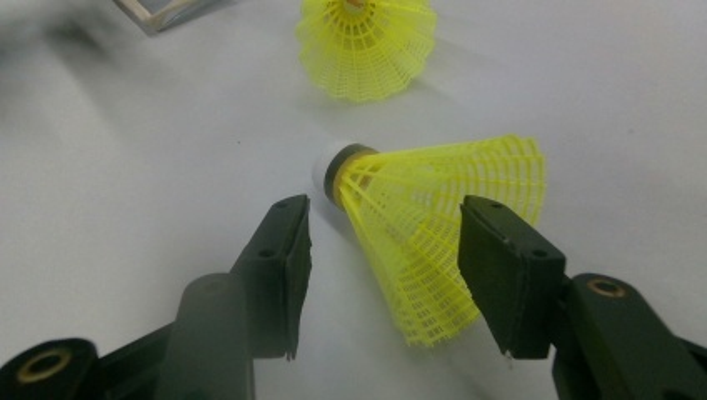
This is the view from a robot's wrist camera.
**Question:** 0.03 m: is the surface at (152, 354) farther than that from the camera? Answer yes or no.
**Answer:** Yes

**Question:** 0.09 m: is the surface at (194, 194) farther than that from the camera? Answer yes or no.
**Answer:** Yes

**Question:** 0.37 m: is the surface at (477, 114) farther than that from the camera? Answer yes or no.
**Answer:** No

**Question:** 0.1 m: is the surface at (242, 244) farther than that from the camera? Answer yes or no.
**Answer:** Yes

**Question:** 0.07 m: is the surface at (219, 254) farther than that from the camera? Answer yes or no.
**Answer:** Yes

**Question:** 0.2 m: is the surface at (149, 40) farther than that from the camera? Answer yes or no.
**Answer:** Yes

